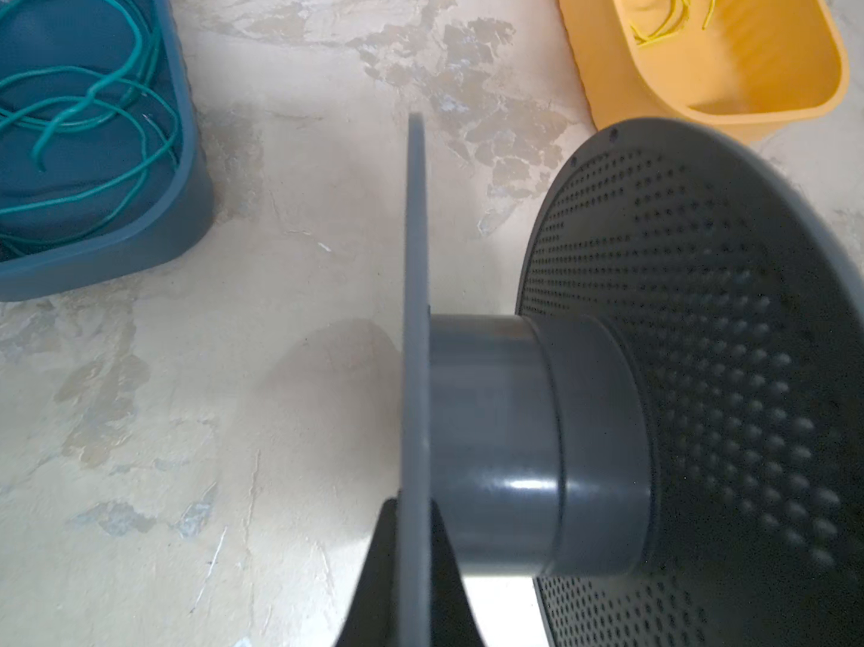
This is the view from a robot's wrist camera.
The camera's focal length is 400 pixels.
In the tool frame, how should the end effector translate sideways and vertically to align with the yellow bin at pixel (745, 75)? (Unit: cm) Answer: 27.6cm to the right and 9.2cm up
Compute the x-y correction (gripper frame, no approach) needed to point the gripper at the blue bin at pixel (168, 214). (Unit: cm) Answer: 11.6cm to the left and 3.4cm up
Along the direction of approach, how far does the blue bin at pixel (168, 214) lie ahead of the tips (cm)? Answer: 12.9cm
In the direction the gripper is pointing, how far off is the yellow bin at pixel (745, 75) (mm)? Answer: 304mm
